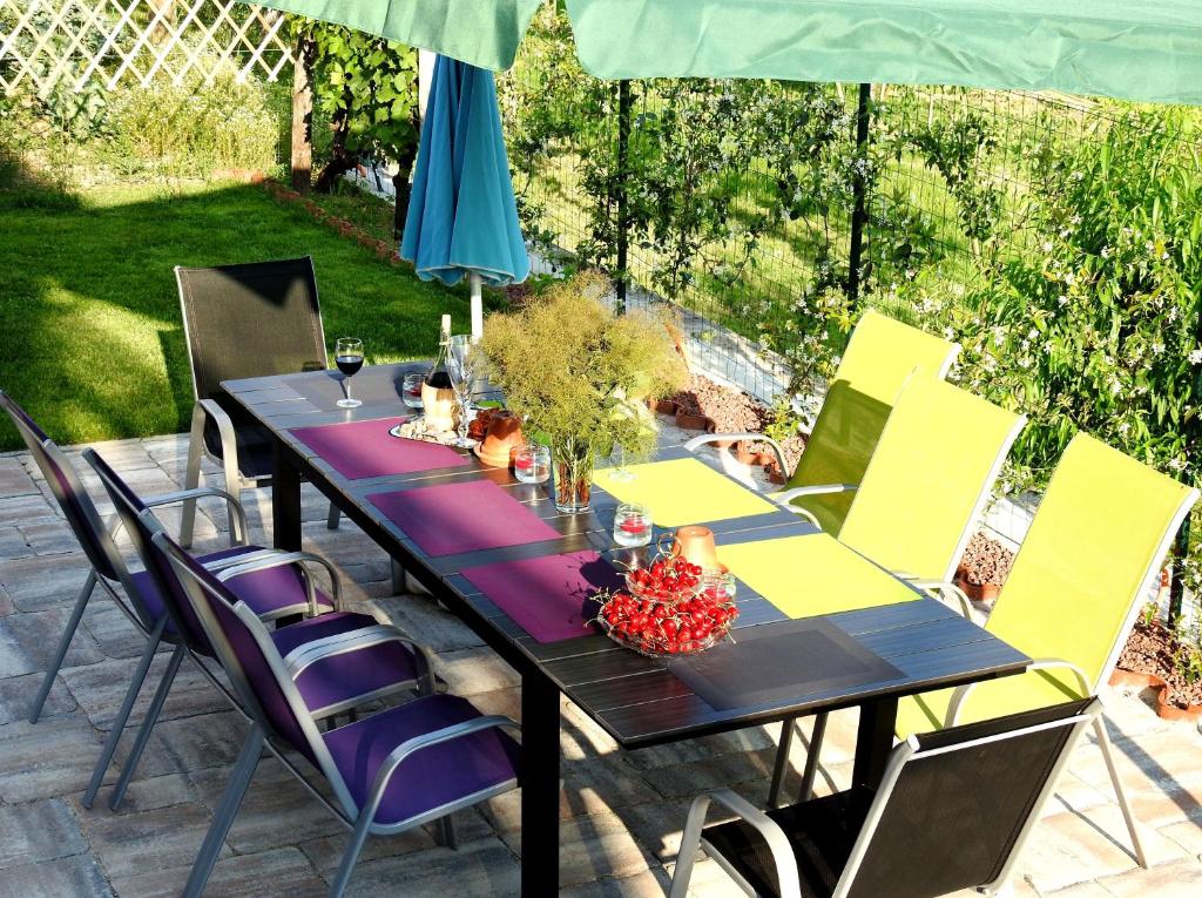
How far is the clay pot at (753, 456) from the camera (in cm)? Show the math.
Endpoints: (730, 447), (781, 468)
Actual size ≈ 22.3 cm
Apparent size = √((781 − 730)² + (468 − 447)²) = 55 px
Focal length ≈ 1520 px
Depth = focal length × actual size ÷ apparent size = 1520 × 22.3 ÷ 55 = 616.3 cm
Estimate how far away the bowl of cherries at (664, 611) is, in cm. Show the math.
Endpoints: (594, 608), (737, 609)
Actual size ≈ 28.7 cm
Apparent size = √((737 − 594)² + (609 − 608)²) = 143 px
Depth = focal length × actual size ÷ apparent size = 1520 × 28.7 ÷ 143 = 305.1 cm
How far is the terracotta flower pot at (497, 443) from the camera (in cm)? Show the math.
Endpoints: (514, 415), (491, 467)
Actual size ≈ 15.3 cm
Apparent size = √((514 − 491)² + (467 − 415)²) = 57 px
Depth = focal length × actual size ÷ apparent size = 1520 × 15.3 ÷ 57 = 408.0 cm
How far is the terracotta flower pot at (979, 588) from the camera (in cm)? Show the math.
Endpoints: (955, 573), (996, 598)
Actual size ≈ 15.8 cm
Apparent size = √((996 − 955)² + (598 − 573)²) = 48 px
Depth = focal length × actual size ÷ apparent size = 1520 × 15.8 ÷ 48 = 500.3 cm
